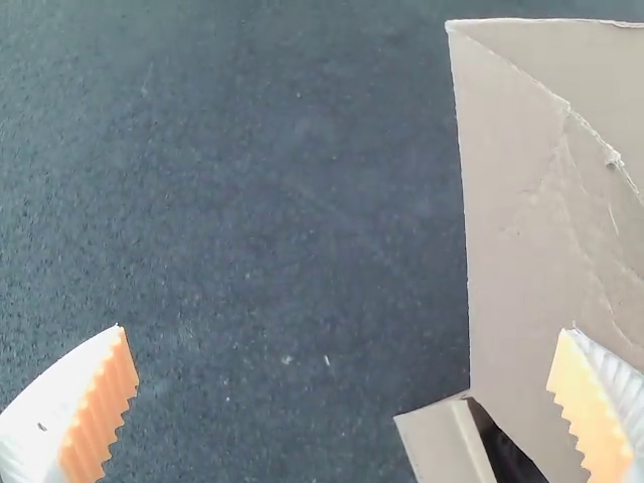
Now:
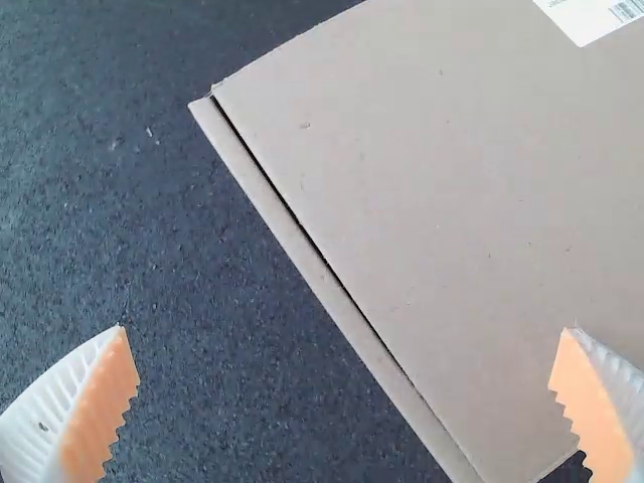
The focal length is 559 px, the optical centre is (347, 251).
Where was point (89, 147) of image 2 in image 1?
[260, 350]
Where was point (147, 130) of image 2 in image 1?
[325, 357]
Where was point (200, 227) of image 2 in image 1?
[363, 460]
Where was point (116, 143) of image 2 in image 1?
[290, 358]
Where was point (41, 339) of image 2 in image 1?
out of view
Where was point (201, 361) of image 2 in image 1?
out of view
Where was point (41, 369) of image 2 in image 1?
out of view
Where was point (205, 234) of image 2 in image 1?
[366, 467]
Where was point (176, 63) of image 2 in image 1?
[358, 298]
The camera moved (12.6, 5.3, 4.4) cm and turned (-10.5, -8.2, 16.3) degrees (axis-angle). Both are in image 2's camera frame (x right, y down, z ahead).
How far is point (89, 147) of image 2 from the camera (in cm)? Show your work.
Match in image 1: (260, 350)
Lens distortion: too large to triangulate
Depth ≈ 23.3 cm
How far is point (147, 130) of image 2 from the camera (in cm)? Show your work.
Match in image 1: (325, 357)
Lens distortion: too large to triangulate
Depth ≈ 23.2 cm
